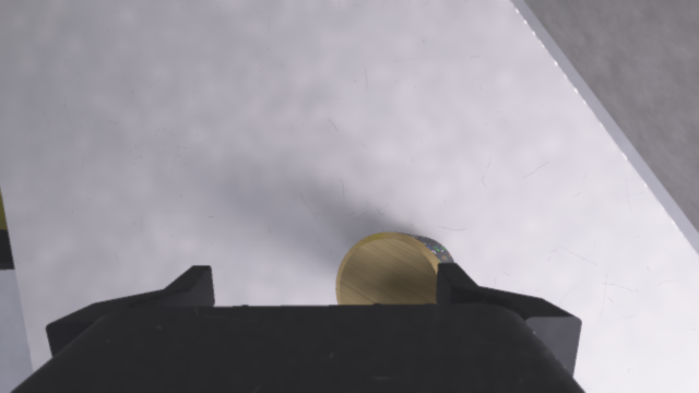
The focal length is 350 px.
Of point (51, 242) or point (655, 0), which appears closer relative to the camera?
point (51, 242)

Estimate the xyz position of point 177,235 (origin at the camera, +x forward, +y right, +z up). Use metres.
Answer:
(0.406, -0.199, -0.045)

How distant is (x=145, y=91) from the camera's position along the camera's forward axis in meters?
0.453

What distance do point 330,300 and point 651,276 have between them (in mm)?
255

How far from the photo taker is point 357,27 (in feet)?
1.192

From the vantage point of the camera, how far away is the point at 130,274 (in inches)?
16.61

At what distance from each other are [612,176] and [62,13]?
0.736 metres

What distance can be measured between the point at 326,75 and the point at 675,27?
2.053 feet

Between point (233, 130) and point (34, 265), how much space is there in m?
0.353

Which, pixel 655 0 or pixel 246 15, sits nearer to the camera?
pixel 246 15

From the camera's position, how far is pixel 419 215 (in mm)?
318

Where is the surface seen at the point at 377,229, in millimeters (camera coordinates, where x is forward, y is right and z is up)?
(329, 26, -31)

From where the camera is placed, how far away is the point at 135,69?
1.522ft

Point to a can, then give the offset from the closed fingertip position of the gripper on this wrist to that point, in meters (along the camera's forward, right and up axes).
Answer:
(390, 270), offset (0.057, 0.033, -0.006)

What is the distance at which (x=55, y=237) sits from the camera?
0.474 metres

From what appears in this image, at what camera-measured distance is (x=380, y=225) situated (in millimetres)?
329

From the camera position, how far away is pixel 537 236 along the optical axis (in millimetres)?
285
